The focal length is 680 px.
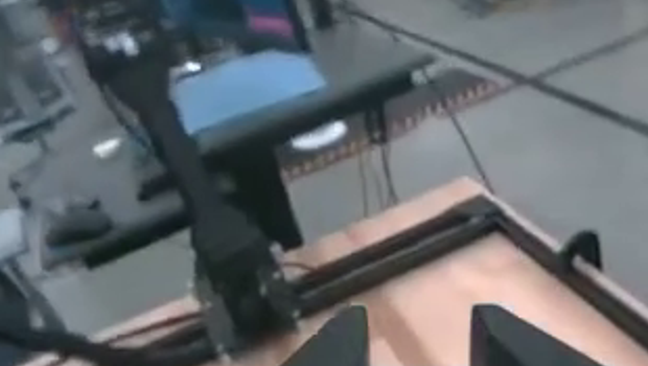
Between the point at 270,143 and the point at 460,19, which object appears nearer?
the point at 270,143

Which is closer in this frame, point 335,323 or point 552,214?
point 335,323

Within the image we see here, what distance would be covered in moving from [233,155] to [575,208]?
1741mm

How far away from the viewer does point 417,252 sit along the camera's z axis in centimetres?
95.6

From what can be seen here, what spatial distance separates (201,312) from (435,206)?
39.0 cm

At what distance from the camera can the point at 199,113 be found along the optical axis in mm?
1334

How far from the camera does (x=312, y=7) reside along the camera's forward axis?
171.9cm

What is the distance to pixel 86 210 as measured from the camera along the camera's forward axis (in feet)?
4.043

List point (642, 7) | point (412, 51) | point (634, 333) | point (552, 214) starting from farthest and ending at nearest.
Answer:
point (642, 7) → point (552, 214) → point (412, 51) → point (634, 333)

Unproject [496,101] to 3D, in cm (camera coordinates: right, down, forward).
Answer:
(92.2, -43.1, 359.9)

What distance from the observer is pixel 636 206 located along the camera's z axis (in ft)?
7.957

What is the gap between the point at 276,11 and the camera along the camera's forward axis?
3.567ft

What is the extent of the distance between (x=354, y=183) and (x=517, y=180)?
751mm

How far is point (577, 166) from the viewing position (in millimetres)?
2793

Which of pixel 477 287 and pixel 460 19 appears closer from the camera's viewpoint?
pixel 477 287

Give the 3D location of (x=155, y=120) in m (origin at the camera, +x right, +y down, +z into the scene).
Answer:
(-0.198, -0.073, 0.818)

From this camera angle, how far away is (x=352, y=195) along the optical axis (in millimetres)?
3069

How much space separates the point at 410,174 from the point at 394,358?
243.5cm

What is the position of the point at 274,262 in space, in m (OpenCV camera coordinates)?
(-0.068, 0.112, 0.953)

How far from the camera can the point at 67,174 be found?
4.861 ft

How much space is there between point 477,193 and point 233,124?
1.525ft

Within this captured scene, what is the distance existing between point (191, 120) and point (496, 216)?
2.052 ft

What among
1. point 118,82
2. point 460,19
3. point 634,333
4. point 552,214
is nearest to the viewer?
point 634,333
